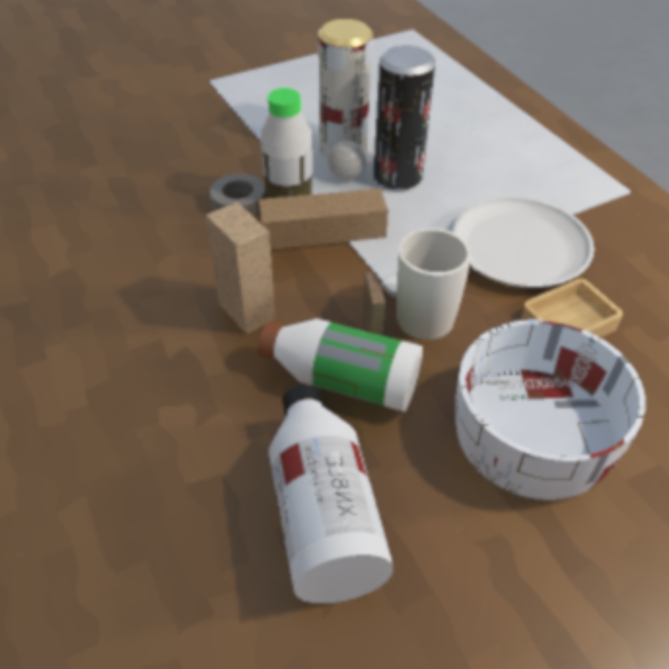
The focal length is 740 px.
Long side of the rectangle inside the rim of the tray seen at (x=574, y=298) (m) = 0.061
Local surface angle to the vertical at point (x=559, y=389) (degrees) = 89
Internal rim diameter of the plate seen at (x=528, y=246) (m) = 0.126
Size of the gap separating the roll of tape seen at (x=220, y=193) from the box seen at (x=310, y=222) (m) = 0.019
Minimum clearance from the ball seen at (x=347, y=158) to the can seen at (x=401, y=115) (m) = 0.008
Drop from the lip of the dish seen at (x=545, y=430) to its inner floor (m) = 0.050
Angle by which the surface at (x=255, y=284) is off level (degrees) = 90
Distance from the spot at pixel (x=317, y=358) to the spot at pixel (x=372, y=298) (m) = 0.074
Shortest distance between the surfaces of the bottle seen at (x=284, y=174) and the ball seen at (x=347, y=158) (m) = 0.035
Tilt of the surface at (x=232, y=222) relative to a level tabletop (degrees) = 1
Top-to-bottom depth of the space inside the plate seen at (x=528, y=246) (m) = 0.010
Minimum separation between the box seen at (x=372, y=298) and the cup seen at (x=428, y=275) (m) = 0.015
